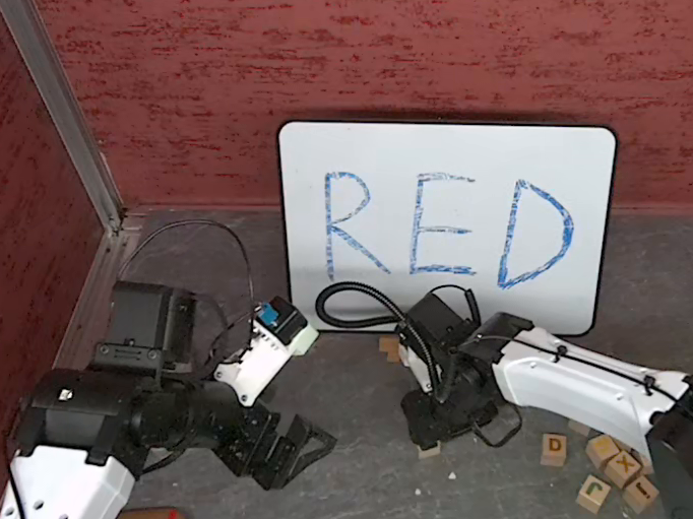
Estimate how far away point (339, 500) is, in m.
0.92
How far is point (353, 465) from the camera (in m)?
0.95
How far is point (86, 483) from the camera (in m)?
0.46
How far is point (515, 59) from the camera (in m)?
1.04
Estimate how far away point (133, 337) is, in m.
0.55
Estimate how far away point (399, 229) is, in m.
0.95
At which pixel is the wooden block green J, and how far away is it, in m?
(593, 490), 0.900 m
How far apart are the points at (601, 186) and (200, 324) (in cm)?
53.3
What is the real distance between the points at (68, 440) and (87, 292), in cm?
78.9
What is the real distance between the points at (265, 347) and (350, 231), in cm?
33.6
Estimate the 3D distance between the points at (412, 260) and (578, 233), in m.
0.22
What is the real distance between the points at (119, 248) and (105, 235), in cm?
7.1
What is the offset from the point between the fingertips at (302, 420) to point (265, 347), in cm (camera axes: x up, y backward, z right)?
8.0, 8.7, -1.6
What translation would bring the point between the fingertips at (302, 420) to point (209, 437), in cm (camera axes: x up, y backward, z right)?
0.9, 11.9, -5.5
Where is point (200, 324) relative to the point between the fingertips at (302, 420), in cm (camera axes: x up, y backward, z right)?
10.2, 11.8, -6.3
